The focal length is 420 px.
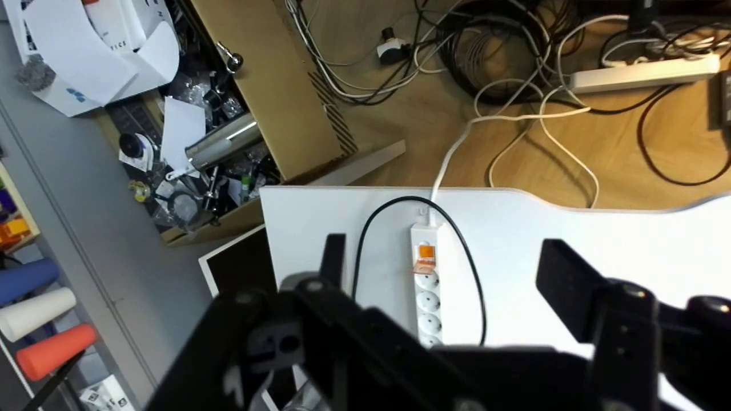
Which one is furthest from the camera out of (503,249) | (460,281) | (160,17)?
(160,17)

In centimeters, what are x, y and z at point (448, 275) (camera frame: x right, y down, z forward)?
(13.4, 11.3, 70.2)

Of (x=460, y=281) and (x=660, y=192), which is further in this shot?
(x=660, y=192)

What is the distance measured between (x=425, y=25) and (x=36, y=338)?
1391 millimetres

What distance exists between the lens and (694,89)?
1065mm

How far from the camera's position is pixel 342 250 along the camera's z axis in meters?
0.145

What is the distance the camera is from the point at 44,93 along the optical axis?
3.797 ft

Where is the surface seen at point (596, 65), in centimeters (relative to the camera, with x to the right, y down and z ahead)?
(60.8, -38.0, 111.5)

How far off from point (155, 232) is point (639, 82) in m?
1.430

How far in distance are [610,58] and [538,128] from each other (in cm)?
24.7

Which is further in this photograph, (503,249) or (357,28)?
(357,28)

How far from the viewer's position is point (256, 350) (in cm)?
11.1

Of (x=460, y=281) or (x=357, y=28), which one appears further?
(x=357, y=28)

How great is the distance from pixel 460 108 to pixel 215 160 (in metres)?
0.745

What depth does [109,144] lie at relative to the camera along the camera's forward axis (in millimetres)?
1287

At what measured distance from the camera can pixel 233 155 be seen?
1161mm

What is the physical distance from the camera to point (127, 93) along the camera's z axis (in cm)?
113.3

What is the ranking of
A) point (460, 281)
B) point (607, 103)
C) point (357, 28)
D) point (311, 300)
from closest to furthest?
point (311, 300)
point (460, 281)
point (607, 103)
point (357, 28)

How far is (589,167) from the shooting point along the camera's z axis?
120.9cm

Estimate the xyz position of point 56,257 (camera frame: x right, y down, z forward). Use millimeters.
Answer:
(-817, 129, 1100)

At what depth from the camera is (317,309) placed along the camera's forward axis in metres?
0.108

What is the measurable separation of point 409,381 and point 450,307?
674 mm

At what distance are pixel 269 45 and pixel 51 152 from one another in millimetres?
672
